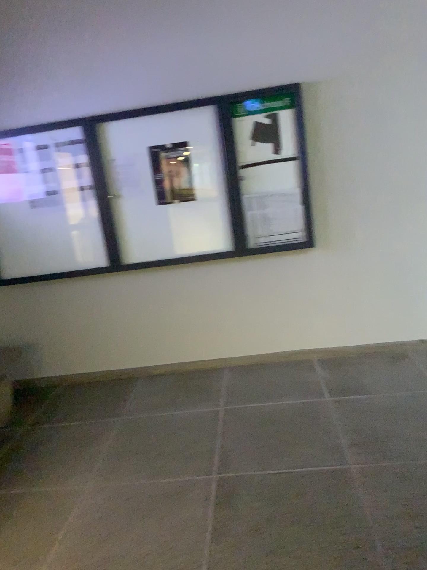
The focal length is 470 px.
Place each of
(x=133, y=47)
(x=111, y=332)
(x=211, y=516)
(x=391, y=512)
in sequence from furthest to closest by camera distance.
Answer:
(x=111, y=332)
(x=133, y=47)
(x=211, y=516)
(x=391, y=512)

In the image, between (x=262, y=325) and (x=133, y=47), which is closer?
(x=133, y=47)

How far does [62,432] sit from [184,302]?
125cm

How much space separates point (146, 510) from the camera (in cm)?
219

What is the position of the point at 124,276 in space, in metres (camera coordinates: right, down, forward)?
(-0.67, -0.02, 3.62)

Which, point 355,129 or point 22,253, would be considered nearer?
point 355,129

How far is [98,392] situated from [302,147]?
7.67 ft

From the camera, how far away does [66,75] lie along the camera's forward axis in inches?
131

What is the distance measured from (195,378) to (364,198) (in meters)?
1.81

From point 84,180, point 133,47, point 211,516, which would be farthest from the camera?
point 84,180

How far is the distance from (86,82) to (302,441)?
275cm

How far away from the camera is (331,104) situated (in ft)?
10.6

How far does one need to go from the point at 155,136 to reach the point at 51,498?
2.38 meters

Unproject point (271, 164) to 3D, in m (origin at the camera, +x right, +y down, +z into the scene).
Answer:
(0.42, -0.81, 3.35)

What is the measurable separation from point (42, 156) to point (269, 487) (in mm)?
2712

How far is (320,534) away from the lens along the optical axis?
1.91 metres

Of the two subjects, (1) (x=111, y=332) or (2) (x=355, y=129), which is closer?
(2) (x=355, y=129)

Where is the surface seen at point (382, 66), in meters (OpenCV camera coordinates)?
(1.14, -1.42, 3.16)

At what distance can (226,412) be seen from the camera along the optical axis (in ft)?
9.80

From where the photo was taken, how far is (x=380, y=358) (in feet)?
11.2

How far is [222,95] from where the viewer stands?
3275 millimetres

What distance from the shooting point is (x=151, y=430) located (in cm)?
291

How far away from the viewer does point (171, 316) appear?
12.0 ft
